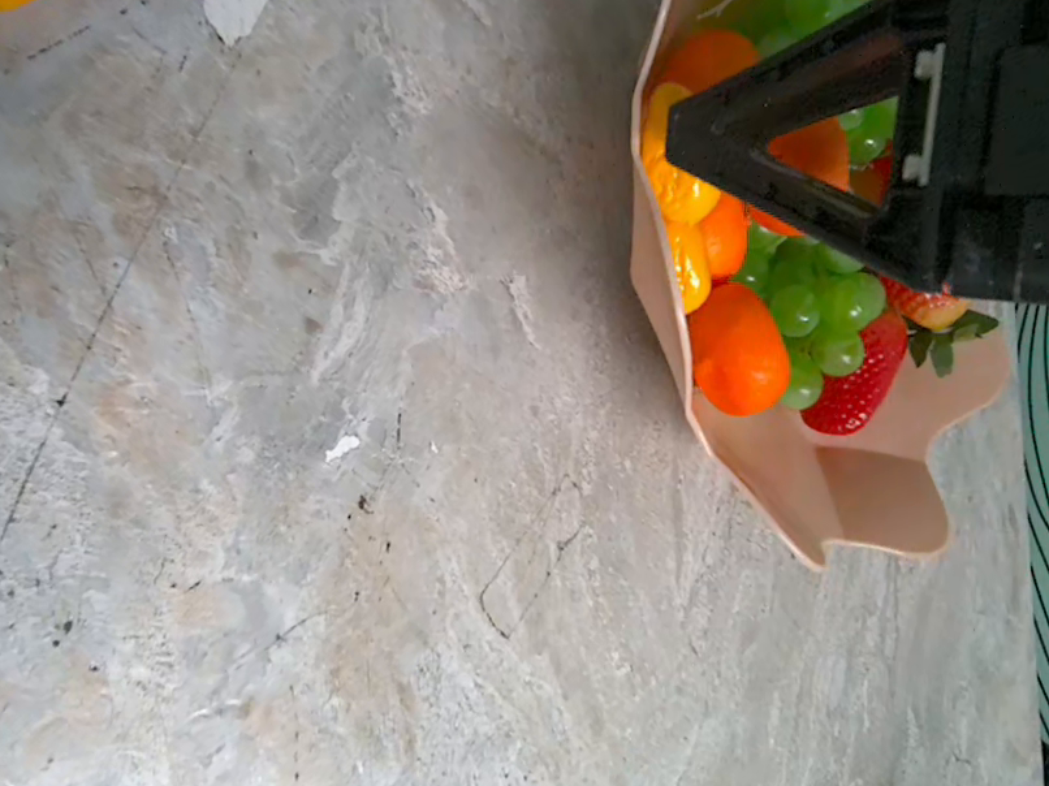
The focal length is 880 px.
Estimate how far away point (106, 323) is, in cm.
20.3
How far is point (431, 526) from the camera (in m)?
0.26
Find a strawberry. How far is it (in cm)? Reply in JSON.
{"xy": [838, 410], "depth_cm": 33.8}
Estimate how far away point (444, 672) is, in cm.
26.2
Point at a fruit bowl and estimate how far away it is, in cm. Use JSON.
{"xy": [831, 486], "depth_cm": 31.6}
